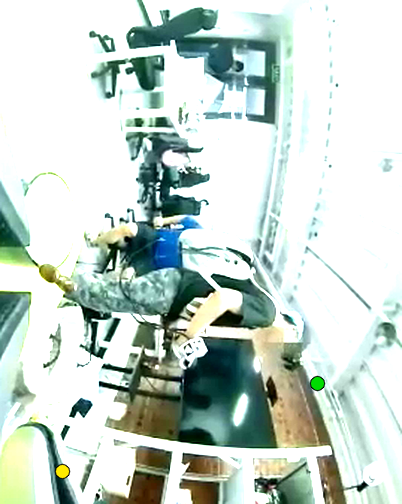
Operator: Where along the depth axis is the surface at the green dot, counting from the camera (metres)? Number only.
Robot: 2.39
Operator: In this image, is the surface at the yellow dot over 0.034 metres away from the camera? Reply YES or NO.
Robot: YES
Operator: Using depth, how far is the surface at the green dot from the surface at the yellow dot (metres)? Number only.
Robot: 3.06
